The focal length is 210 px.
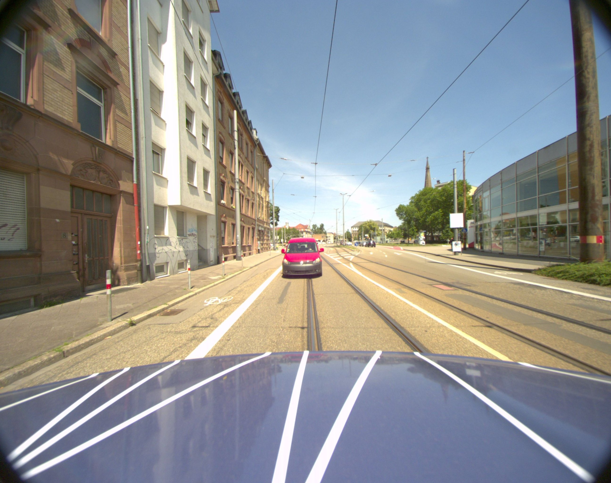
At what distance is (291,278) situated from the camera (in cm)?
885

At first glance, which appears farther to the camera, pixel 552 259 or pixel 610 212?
pixel 552 259

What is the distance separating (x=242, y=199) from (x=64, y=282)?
1779 cm

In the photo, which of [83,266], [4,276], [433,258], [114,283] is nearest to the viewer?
[4,276]

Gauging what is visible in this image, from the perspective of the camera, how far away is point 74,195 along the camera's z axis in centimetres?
652

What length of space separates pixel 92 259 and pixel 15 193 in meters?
2.57

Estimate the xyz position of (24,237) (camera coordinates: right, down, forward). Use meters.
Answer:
(-6.89, -0.15, 5.25)

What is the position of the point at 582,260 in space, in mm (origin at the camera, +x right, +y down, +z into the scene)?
(9748, 576, 7585)

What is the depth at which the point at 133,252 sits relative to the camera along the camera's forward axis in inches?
326

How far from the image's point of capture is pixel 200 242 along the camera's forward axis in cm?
1431

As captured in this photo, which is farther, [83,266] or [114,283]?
[114,283]

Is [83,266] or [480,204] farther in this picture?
[480,204]

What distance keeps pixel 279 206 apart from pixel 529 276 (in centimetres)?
4221

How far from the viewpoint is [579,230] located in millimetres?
7647

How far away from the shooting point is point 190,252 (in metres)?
12.3

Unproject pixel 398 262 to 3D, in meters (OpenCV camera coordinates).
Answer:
(6.94, 1.38, 16.21)

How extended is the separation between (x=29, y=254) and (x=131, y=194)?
360cm

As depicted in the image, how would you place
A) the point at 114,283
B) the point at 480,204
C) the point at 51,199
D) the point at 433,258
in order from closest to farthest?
1. the point at 51,199
2. the point at 114,283
3. the point at 433,258
4. the point at 480,204

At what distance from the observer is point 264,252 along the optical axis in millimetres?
32333

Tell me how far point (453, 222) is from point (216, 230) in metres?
20.2

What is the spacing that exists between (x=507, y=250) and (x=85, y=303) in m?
26.8

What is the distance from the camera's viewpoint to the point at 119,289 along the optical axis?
25.0 ft

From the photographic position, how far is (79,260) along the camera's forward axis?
6618mm
